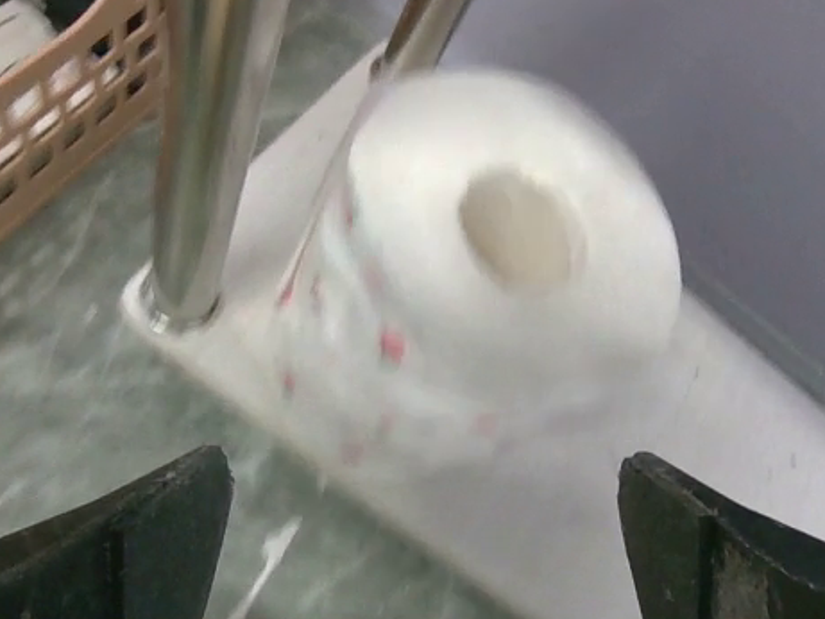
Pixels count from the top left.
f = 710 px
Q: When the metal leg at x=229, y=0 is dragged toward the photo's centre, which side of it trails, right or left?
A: left
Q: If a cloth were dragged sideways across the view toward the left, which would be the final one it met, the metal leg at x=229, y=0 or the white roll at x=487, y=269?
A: the metal leg
